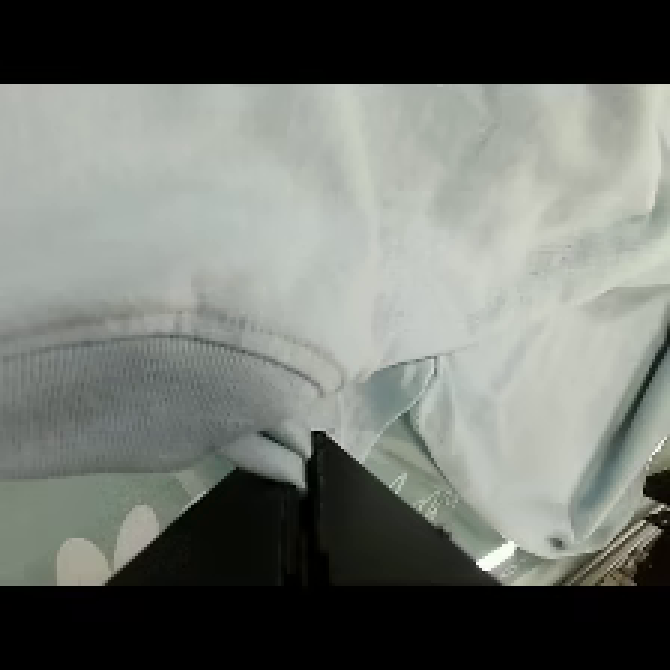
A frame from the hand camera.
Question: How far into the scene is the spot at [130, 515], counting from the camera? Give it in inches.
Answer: 7.8 inches

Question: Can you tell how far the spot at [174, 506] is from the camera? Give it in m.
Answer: 0.208 metres

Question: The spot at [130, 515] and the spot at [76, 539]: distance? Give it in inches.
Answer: 0.6 inches

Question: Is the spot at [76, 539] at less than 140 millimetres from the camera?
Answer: no

